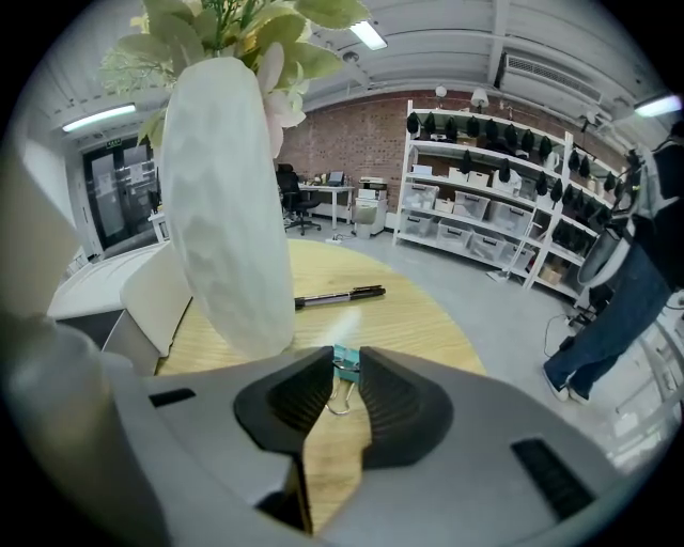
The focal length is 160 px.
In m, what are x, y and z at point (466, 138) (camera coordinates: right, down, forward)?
(1.350, -1.488, 1.259)

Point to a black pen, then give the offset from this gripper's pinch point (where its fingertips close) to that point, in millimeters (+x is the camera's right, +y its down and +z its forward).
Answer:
(339, 298), offset (-2, -19, 80)

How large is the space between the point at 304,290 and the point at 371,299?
0.289ft

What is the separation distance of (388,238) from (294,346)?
258.3 centimetres

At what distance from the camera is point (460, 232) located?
167.2cm

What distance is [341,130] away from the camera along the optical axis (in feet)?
8.519

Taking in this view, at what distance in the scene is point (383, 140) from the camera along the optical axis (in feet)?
7.541

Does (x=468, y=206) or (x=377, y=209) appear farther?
(x=377, y=209)

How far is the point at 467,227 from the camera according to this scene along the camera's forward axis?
5.764ft

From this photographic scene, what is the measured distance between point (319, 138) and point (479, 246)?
143.65 inches

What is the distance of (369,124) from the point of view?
2278mm

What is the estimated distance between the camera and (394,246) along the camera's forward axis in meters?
2.274

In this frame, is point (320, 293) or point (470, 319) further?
point (470, 319)

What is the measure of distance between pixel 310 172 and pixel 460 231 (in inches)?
131.79

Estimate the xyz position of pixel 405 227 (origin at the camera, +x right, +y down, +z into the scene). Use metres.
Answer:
(0.841, -0.613, 2.206)

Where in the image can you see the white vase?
(224, 203)

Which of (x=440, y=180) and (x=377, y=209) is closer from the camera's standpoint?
(x=440, y=180)

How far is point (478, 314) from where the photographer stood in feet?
3.699

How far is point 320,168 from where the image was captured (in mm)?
3220

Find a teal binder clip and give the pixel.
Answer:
(344, 366)
